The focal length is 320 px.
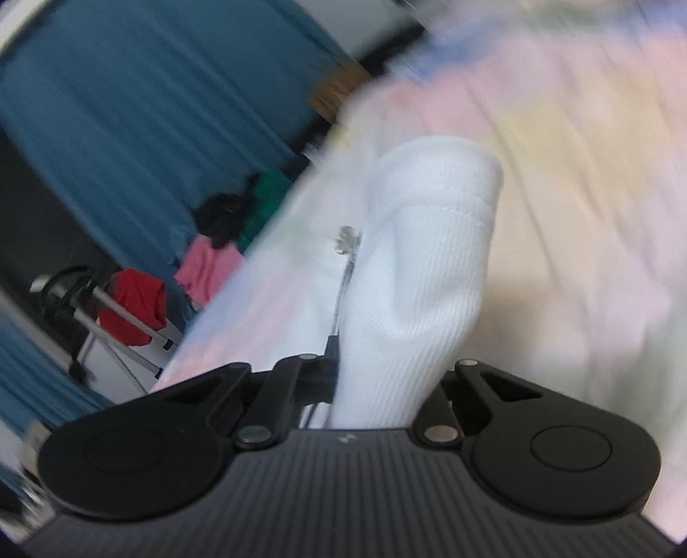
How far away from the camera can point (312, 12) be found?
1495 millimetres

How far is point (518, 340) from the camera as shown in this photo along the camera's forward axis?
0.535ft

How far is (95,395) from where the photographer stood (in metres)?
1.383

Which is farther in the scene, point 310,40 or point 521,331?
point 310,40

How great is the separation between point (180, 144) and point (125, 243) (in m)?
0.576

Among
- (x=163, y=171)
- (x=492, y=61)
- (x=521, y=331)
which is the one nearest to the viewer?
(x=521, y=331)

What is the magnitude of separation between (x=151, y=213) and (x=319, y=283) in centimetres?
143.5

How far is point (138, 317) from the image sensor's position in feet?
3.677

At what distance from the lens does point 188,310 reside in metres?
1.353

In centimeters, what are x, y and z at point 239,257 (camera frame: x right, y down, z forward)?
(-41.4, -6.0, 115.0)

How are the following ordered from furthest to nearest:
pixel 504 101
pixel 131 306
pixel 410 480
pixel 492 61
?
pixel 131 306 > pixel 492 61 > pixel 504 101 > pixel 410 480

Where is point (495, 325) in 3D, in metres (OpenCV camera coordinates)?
(0.089, 0.032, 0.179)

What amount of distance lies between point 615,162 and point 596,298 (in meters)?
0.132

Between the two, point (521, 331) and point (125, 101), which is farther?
point (125, 101)

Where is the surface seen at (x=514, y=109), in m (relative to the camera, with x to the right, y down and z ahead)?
(0.196, -0.196, 0.309)

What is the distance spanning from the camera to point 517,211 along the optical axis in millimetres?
224

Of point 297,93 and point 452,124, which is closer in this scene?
point 452,124

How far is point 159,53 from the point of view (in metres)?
1.171

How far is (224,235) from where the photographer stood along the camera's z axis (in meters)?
1.264

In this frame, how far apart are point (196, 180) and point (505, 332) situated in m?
1.649

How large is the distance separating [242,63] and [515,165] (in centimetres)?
175.3

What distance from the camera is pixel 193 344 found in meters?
0.482

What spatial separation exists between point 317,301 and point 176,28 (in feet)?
6.083
